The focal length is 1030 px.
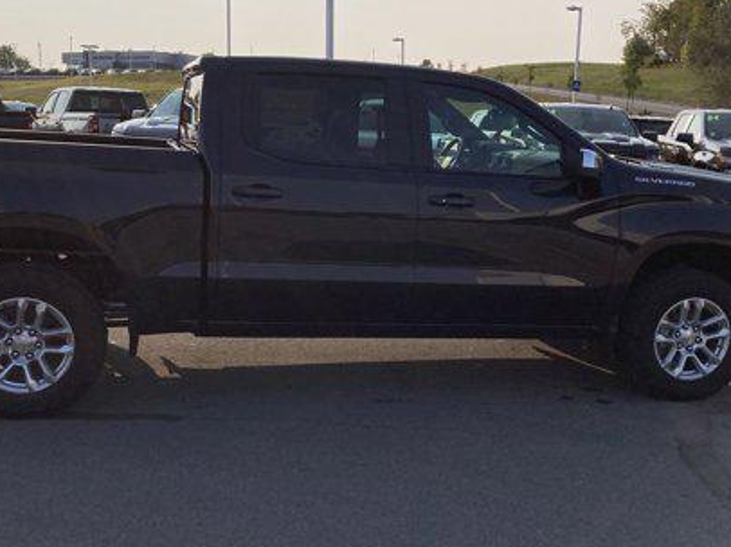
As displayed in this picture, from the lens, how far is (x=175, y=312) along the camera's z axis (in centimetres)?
571

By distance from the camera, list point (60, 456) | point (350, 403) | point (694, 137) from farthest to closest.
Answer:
1. point (694, 137)
2. point (350, 403)
3. point (60, 456)

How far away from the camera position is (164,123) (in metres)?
16.9

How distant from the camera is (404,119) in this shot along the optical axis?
19.5 feet

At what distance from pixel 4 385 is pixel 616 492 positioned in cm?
324

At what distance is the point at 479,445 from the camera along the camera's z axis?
5408 mm

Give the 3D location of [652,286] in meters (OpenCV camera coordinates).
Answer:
(1.74, 0.08, 6.33)

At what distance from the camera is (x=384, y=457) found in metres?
5.15

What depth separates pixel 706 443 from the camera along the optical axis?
220 inches

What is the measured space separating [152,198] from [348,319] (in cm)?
131

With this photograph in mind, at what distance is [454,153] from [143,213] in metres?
1.82

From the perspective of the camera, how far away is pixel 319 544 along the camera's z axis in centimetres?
409

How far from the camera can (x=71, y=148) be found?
5.43 meters

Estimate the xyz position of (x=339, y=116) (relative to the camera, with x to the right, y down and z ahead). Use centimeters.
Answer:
(-15, -90, 587)

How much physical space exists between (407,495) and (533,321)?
6.18 feet

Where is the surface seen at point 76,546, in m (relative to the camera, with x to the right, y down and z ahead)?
(-1.13, 1.07, 3.99)

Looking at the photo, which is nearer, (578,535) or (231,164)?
(578,535)

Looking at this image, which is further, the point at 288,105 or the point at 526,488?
the point at 288,105

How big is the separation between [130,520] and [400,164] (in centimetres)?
261

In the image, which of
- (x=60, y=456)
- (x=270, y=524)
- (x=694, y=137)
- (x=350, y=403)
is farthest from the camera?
(x=694, y=137)

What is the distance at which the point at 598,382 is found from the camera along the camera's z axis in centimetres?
685

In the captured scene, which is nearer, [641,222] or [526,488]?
[526,488]

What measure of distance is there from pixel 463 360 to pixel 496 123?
1.95m
